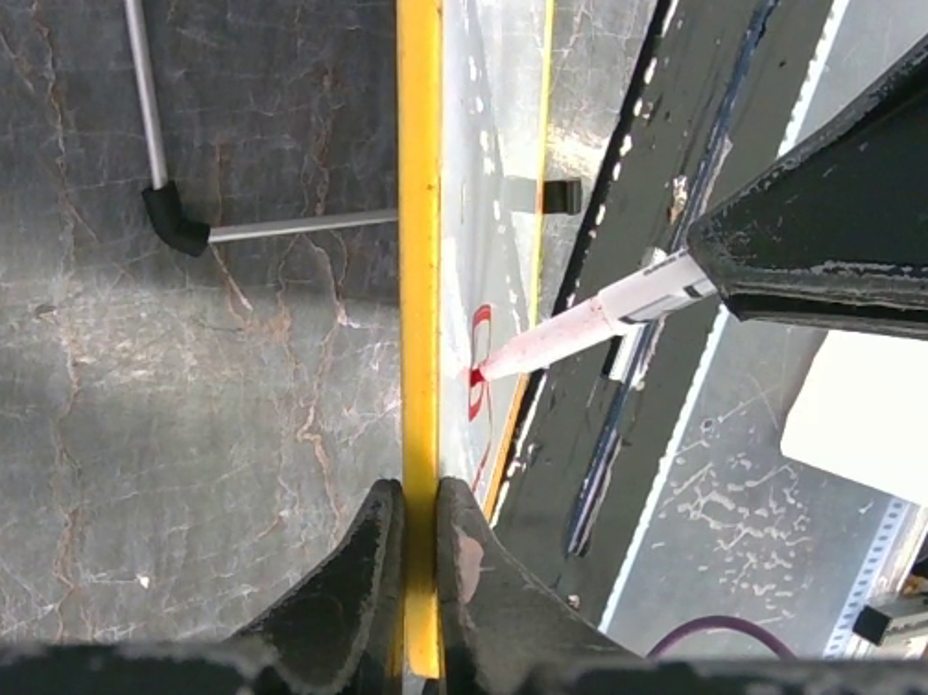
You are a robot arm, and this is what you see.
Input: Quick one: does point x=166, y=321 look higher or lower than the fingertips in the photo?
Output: higher
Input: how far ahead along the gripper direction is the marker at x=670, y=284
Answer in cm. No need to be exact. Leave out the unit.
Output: 3
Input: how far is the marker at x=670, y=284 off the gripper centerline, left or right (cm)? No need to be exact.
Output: right by 5
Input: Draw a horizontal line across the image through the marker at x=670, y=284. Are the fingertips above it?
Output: no
